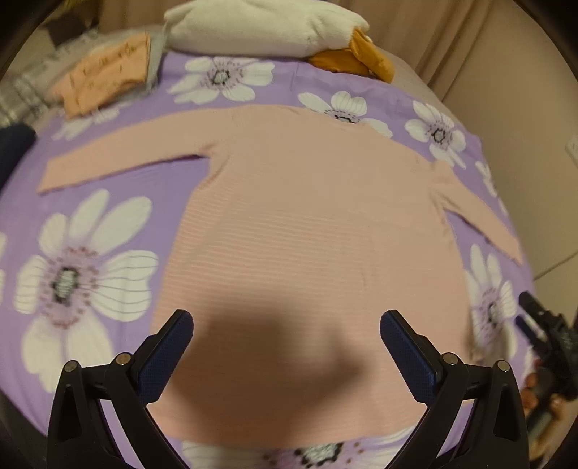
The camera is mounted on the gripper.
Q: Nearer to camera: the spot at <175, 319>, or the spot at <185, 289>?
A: The spot at <175, 319>.
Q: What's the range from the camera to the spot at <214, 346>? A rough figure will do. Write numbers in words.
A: Six inches.
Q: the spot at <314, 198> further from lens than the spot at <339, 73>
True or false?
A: False.
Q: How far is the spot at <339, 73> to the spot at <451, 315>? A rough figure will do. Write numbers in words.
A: Twenty-two inches.
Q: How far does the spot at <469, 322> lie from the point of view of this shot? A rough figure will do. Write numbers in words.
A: Nine inches.
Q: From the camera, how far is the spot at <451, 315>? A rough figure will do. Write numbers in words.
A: Nine inches.
